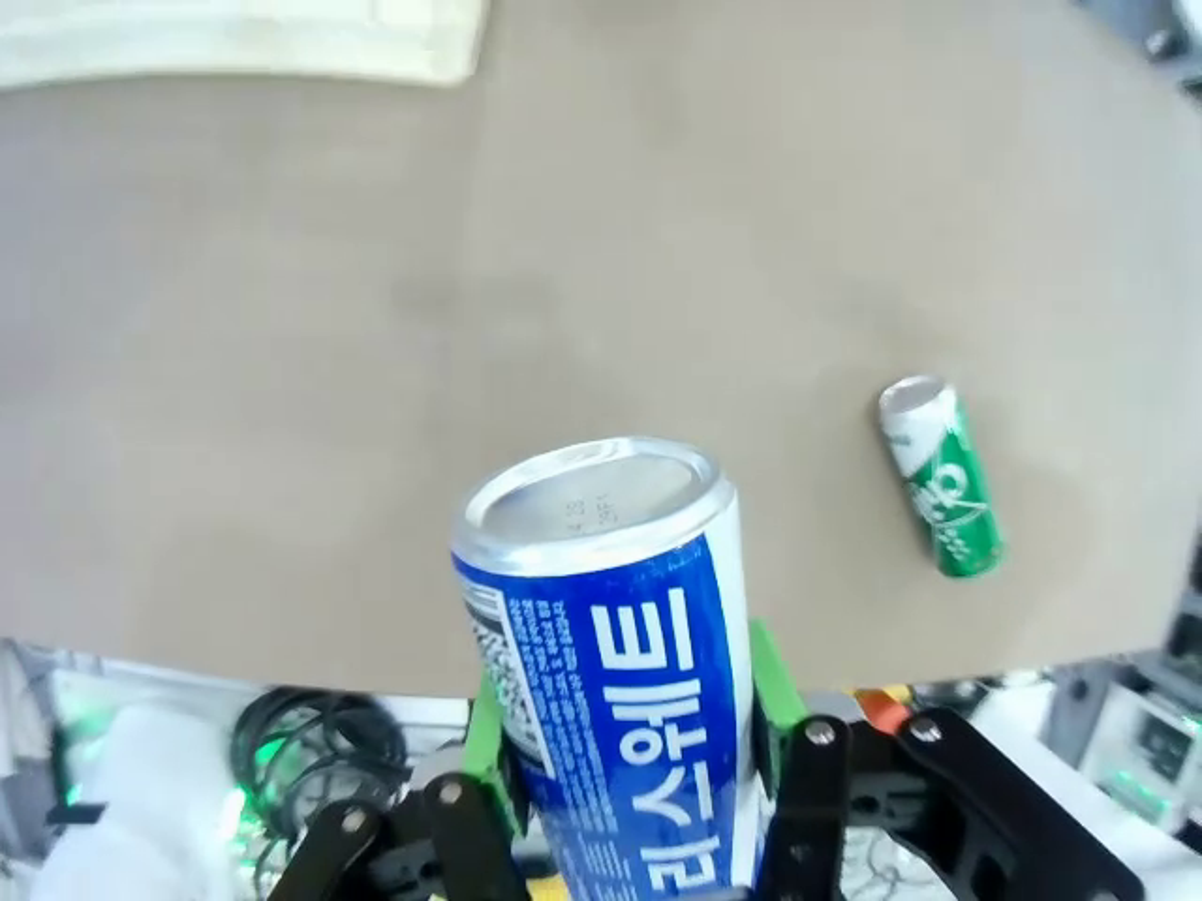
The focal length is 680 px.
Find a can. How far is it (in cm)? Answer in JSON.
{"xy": [598, 554], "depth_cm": 9.7}
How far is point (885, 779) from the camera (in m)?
0.10
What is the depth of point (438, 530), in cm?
35.6
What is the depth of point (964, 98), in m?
0.40
